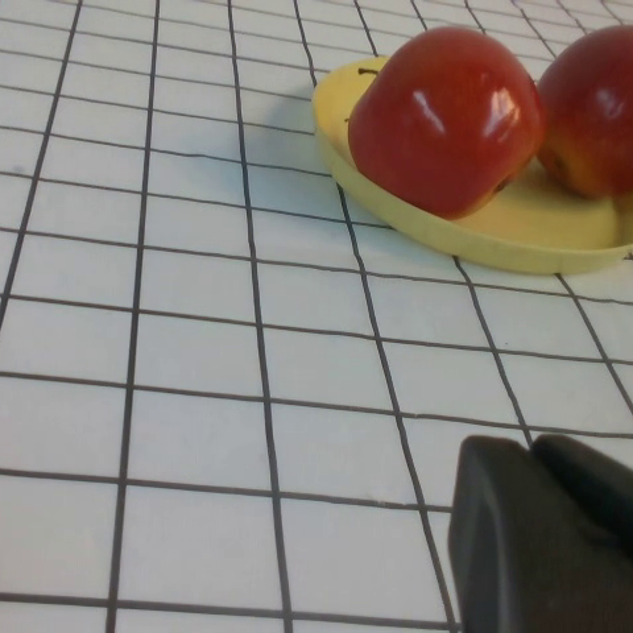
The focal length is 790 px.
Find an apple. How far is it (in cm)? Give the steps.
Pixel: (447, 124)
Opposite edges: (382, 71), (518, 173)
Size in the image = √((518 - 382)² + (173 - 71)²) = 170 px
Actual size ≈ 7.4 cm
Depth = focal length · actual size / size in the image = 790 · 7.4 / 170 = 34.4 cm
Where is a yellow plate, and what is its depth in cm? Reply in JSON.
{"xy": [534, 227], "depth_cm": 38.9}
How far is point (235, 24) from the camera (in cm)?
52.0
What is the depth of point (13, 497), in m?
0.231
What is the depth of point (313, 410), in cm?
27.7
